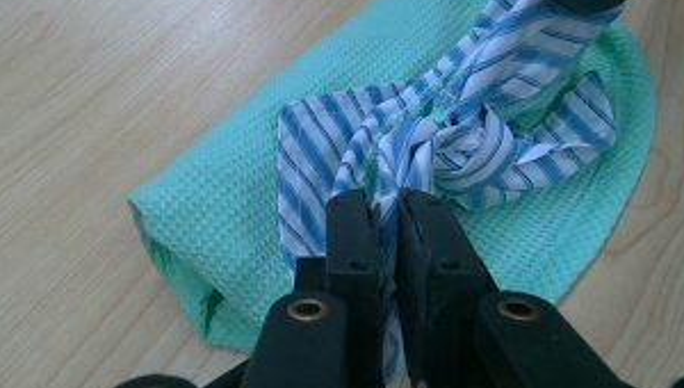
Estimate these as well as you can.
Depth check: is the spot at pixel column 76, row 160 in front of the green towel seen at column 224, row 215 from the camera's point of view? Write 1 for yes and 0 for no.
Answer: 0
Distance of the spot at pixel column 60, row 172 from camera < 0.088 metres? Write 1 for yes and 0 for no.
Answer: 0
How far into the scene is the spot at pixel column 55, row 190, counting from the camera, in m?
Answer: 0.194 metres
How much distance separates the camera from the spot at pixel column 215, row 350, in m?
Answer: 0.156 metres
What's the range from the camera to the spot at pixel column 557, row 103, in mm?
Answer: 173 millimetres
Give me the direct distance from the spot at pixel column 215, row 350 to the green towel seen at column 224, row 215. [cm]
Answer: 4.3 centimetres
